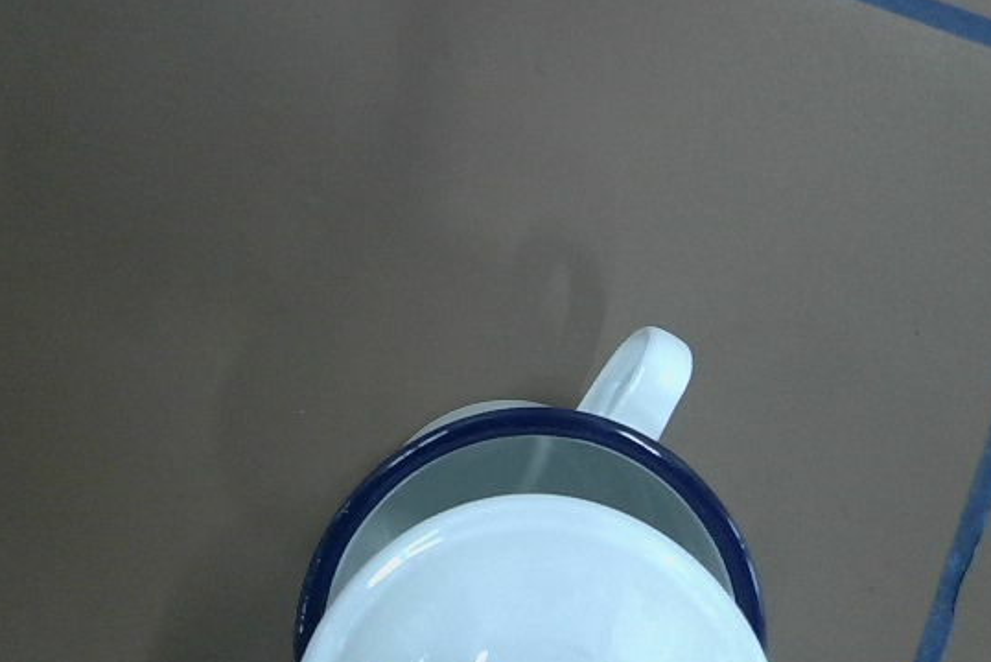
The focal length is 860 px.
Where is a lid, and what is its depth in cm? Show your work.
Pixel: (538, 618)
Edges: (323, 621), (745, 621)
Apparent size = 745 - 323 = 422 px
Actual size ~ 8.5 cm
Depth = focal length * actual size / apparent size = 860 * 8.5 / 422 = 17.3 cm
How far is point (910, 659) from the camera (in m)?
0.301
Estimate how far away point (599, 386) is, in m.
0.269
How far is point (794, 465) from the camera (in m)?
0.301
